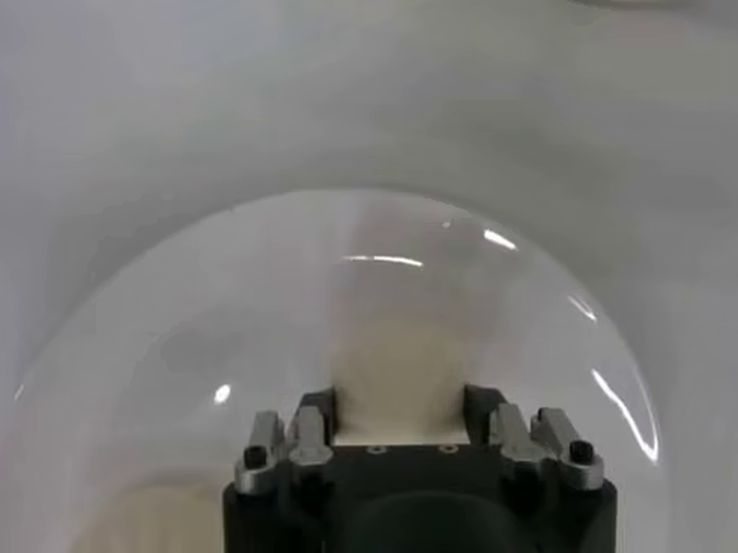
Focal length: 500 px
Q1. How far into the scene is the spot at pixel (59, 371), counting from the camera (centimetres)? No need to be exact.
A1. 21 cm

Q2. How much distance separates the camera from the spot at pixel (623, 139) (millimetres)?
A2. 256 mm

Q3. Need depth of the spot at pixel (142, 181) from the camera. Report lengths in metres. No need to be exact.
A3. 0.23 m

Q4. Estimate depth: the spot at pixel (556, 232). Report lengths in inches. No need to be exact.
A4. 10 in

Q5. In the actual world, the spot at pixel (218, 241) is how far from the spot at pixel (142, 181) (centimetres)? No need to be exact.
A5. 5 cm

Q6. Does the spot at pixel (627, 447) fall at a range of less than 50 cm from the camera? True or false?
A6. True

